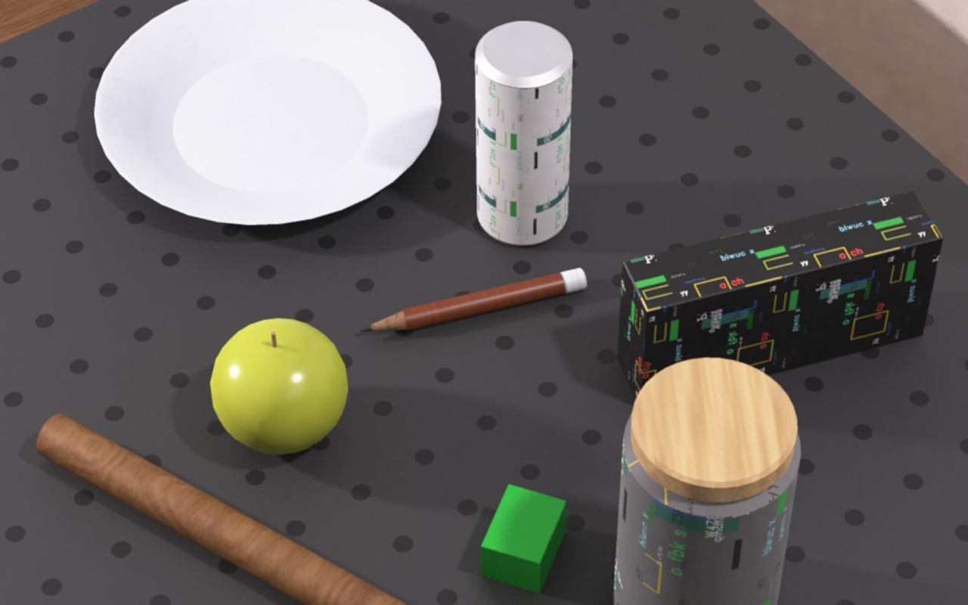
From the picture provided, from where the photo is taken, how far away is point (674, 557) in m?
1.09

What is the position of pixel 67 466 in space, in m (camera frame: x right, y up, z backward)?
(-0.221, -0.087, -1.229)

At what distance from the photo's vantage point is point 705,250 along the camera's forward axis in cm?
123.5

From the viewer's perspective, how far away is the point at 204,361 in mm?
1294

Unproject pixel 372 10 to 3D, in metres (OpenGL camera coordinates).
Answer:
(-0.070, 0.182, -1.450)

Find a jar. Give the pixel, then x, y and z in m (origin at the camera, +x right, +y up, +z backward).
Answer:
[706,488], at (0.101, -0.084, -1.047)

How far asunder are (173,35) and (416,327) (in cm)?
27.7

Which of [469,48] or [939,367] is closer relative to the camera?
[939,367]

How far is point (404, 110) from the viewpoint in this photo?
1.41m

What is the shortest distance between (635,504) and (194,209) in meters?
0.38

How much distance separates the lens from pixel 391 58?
4.700ft

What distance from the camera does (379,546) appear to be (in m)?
1.21

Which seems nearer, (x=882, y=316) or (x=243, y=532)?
(x=243, y=532)

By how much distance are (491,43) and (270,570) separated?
31.3 centimetres

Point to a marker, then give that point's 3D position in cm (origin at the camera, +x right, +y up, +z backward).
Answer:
(482, 302), at (-0.1, 0.0, -130.7)

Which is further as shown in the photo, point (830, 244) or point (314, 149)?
point (314, 149)

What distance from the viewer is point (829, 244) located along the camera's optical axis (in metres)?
1.24

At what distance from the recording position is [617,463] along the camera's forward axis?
1.25 meters

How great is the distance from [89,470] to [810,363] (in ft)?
1.31
